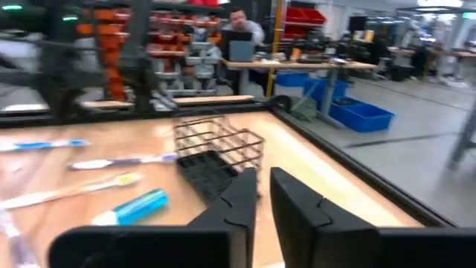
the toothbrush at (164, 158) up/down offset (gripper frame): Down: 0.148m.
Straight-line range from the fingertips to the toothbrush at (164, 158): 0.382m.
